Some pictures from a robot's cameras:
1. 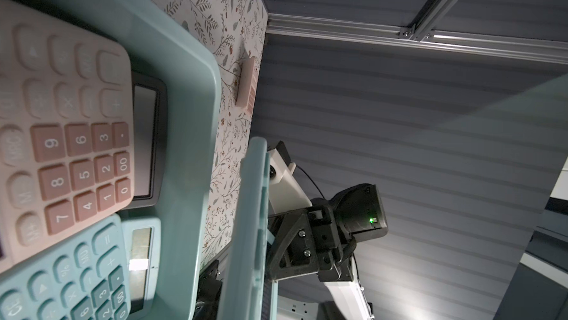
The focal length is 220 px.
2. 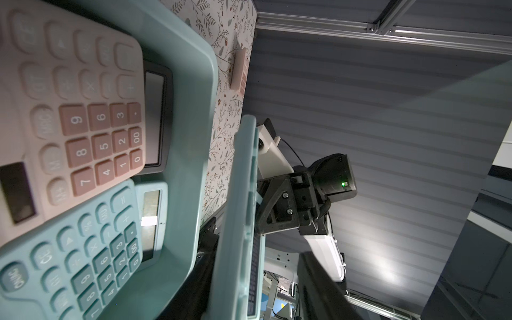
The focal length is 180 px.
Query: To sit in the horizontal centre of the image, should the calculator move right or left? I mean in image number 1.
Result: Right.
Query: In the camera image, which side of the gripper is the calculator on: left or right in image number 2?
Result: Left.
